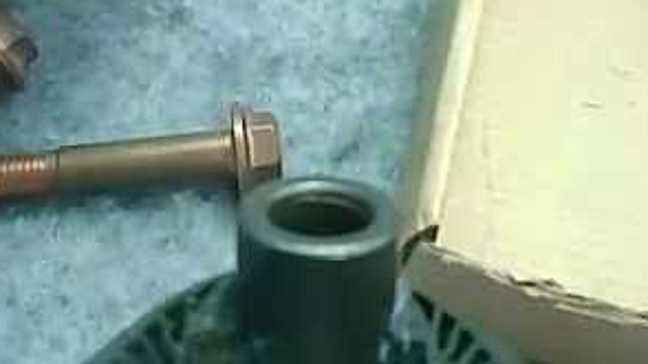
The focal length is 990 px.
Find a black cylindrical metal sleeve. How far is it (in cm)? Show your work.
Position in the image: (314, 290)
Endpoints: (240, 339), (379, 347)
Size in the image = sqrt((379 - 240)^2 + (347 - 339)^2) = 139 px
True size: about 1.6 cm
Distance from the camera = focal length * true size / size in the image = 990 * 1.6 / 139 = 11.4 cm
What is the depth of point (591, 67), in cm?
24.0
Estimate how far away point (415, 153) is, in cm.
19.2
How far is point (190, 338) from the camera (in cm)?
11.0
